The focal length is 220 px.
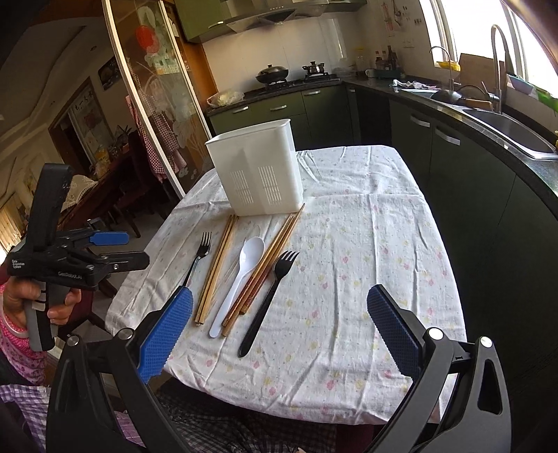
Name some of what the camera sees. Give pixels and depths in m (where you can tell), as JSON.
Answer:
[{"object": "sink", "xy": [513, 128]}, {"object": "black fork", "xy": [196, 260], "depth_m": 0.363}, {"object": "white spoon", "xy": [239, 275], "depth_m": 0.309}, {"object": "glass sliding door", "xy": [157, 104]}, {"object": "white two-compartment utensil holder", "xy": [256, 172], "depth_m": 0.345}]

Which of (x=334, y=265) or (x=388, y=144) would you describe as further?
(x=388, y=144)

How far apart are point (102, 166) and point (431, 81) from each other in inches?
119.90

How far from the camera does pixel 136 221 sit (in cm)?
227.1

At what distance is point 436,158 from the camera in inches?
23.42

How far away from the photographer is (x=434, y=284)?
213 mm

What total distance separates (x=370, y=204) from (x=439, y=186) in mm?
534

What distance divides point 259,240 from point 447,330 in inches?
11.77

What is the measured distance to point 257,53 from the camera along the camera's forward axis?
5.672 feet

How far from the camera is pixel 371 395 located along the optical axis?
0.491 feet

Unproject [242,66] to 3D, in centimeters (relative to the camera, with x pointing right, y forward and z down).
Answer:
(-38.6, 182.9, -179.4)

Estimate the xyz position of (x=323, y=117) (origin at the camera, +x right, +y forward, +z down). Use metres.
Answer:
(0.422, 1.741, -1.023)

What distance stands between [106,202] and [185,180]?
1.370 m

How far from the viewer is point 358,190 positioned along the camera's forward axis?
0.393 meters

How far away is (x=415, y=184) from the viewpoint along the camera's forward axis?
361 mm

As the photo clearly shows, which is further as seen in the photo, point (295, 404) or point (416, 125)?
point (416, 125)

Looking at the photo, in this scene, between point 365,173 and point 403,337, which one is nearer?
point 403,337

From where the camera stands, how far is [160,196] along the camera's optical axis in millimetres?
2268
